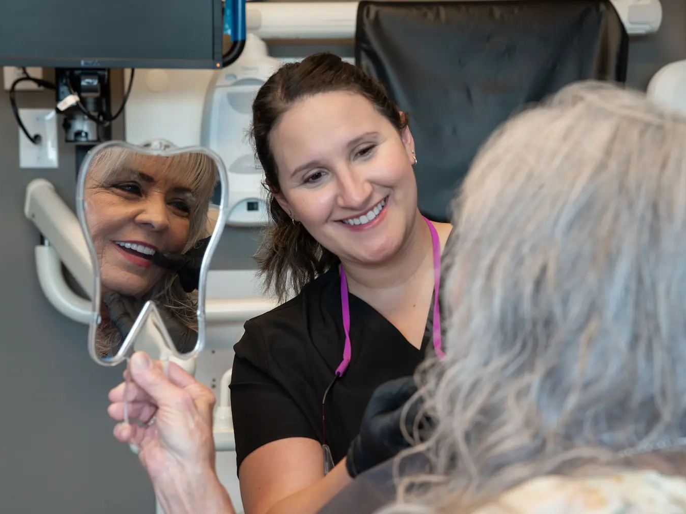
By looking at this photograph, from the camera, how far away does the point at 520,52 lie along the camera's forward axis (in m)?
1.78

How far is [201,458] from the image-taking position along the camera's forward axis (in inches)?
31.4

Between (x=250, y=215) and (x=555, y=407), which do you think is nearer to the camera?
(x=555, y=407)

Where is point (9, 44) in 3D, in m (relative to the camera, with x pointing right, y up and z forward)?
(-0.69, 0.44, 1.65)

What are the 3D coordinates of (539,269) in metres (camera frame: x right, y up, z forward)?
(0.15, -0.01, 0.60)

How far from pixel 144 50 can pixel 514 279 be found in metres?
1.30

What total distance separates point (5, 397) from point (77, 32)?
3.02ft

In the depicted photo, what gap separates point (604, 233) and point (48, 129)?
1.64 m

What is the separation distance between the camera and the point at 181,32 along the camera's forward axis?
1697mm

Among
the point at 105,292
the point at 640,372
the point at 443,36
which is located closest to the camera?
the point at 640,372

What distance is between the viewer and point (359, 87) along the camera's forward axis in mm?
1210

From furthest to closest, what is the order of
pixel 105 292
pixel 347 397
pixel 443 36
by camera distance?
pixel 443 36 > pixel 347 397 > pixel 105 292

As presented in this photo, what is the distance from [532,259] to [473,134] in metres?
1.24

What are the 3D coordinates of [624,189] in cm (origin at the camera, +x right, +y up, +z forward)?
(21, 5, 59)

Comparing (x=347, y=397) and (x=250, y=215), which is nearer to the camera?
(x=347, y=397)

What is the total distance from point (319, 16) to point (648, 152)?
1.34 metres

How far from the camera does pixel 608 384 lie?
1.93 feet

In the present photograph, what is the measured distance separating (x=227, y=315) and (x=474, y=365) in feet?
3.95

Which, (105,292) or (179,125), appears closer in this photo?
(105,292)

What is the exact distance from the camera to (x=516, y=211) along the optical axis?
613 mm

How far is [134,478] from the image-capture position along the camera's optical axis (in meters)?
2.05

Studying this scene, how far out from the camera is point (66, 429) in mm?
2008

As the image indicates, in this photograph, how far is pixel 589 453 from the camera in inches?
23.5
